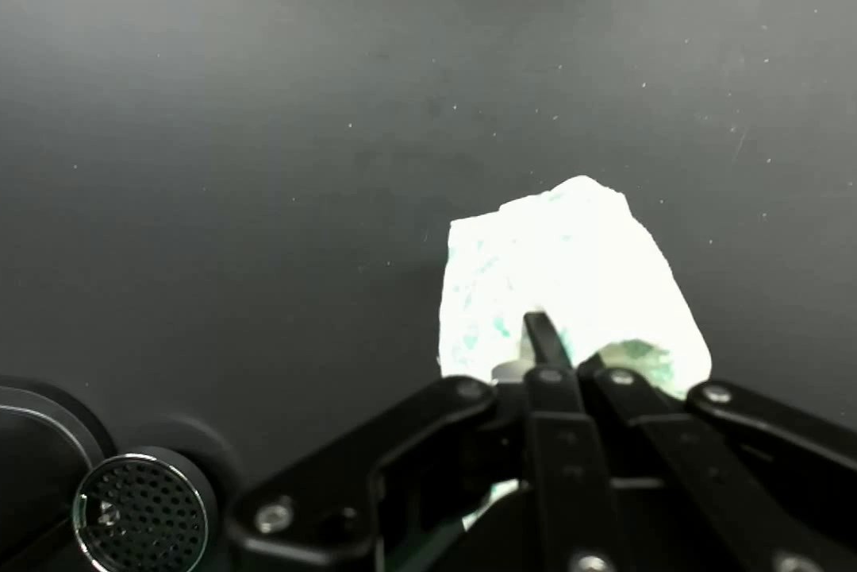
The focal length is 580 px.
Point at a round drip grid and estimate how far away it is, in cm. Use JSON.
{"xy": [144, 505], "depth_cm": 36.7}
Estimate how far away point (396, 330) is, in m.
0.372
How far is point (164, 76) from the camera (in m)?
0.360
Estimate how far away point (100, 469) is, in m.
0.363
